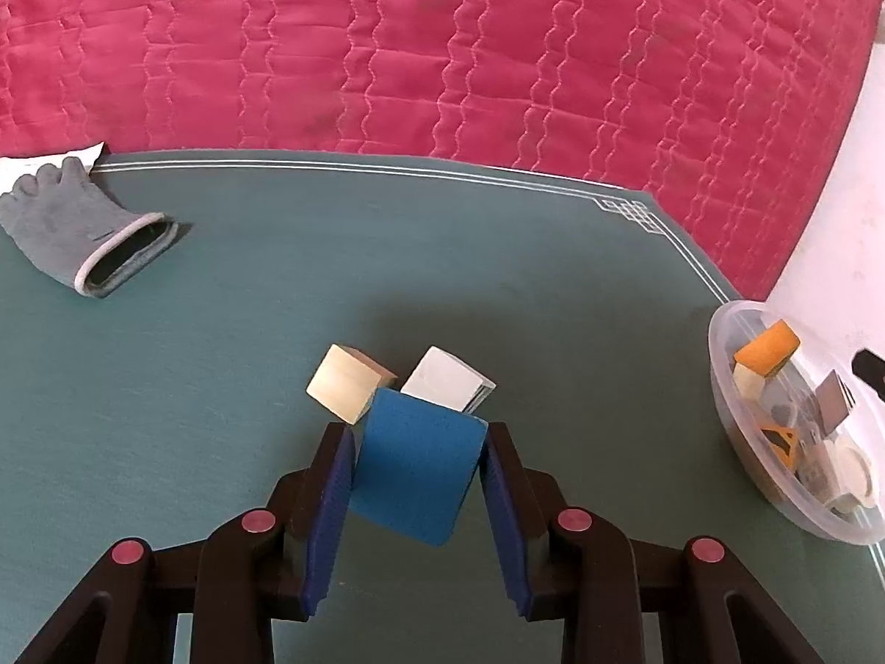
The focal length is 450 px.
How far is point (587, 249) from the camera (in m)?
0.374
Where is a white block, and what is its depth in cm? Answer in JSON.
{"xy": [448, 384], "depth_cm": 20.5}
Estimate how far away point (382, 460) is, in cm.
11.1
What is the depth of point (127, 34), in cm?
29.7
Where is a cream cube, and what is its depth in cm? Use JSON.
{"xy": [348, 391], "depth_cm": 20.7}
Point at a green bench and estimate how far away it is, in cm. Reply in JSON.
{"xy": [51, 424], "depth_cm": 16.2}
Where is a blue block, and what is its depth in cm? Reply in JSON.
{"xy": [418, 473], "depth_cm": 10.8}
